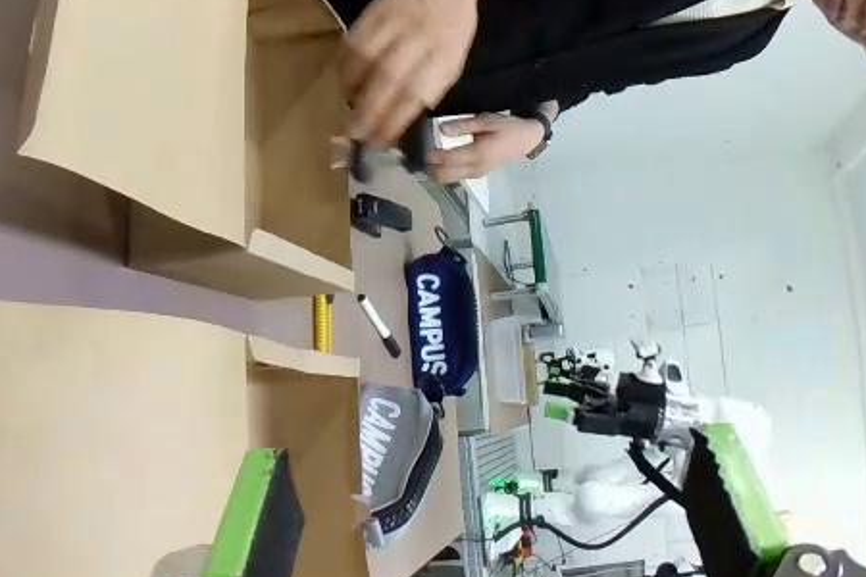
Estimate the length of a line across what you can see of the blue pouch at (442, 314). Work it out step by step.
True size ~ 21.1 cm
Edge pixels: (437, 253), (449, 395)
Apparent size = sqrt((449 - 437)**2 + (395 - 253)**2) = 143 px
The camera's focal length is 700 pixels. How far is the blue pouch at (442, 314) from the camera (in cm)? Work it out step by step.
Depth = focal length * true size / apparent size = 700 * 21.1 / 143 = 103.3 cm
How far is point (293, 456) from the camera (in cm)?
54.8
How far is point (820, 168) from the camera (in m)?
3.663
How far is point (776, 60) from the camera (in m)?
3.013
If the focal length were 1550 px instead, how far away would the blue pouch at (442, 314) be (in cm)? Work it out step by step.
Depth = focal length * true size / apparent size = 1550 * 21.1 / 143 = 228.7 cm
